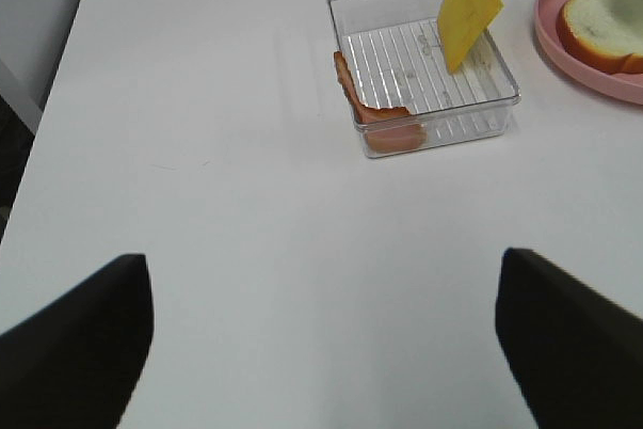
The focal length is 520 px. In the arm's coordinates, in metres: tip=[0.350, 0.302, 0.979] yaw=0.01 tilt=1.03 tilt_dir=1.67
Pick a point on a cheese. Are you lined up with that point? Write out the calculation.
Cheese: pixel (470, 4)
Going straight down, the gripper lands: below the image
Error right in the image ~ 0.112 m
Error up in the image ~ 0.351 m
Image right, in the arm's axes = (cos(yaw), sin(yaw)) = (cos(0.01), sin(0.01)) = (1.000, 0.010)
Image up, in the arm's axes = (-sin(yaw), cos(yaw)) = (-0.010, 1.000)
Move = error right * image right + error up * image up = 0.112 * (1.000, 0.010) + 0.351 * (-0.010, 1.000) = (0.108, 0.352) m
Target = tip + move = (0.350, 0.302) + (0.108, 0.352) = (0.458, 0.654) m
Distance to move = sqrt(0.108**2 + 0.352**2) = 0.368 m
Lined up (within 0.02 m)? 0.368 >= 0.02, so no
